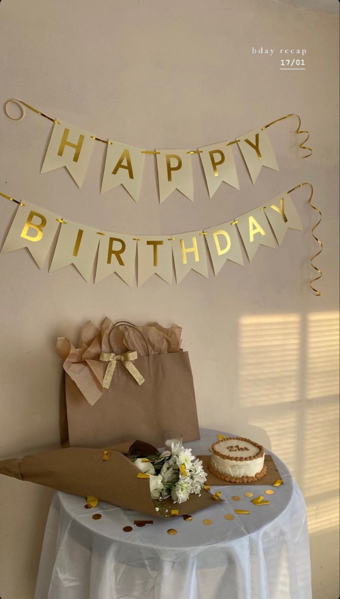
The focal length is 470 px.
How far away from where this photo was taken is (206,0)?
166cm

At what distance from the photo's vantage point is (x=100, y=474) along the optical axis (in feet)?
3.92

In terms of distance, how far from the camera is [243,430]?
183cm

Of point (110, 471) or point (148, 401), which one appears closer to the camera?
point (110, 471)

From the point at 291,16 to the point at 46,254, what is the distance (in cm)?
132

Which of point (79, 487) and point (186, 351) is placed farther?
point (186, 351)

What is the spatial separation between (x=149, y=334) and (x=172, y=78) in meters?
0.88

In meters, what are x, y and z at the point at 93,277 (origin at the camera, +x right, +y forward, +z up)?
(-0.26, 1.55, 0.07)

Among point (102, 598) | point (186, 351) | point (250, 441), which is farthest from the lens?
point (186, 351)

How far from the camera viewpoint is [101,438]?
1426mm

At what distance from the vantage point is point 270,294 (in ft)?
6.07

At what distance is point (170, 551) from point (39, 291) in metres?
0.85

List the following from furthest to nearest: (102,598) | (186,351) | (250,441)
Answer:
(186,351)
(250,441)
(102,598)

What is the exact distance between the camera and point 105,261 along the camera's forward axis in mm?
1548

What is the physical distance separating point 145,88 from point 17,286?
79 centimetres

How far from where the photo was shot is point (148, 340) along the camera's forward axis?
153 cm

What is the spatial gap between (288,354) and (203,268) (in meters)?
0.54

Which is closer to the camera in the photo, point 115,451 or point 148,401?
point 115,451

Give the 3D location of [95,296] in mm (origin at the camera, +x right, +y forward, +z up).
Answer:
(-250, 1562, 11)

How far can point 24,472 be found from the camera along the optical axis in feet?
4.07

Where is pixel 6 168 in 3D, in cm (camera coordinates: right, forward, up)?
(-50, 142, 40)

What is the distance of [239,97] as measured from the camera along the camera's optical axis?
5.67 ft

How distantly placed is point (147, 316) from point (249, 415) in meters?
0.59
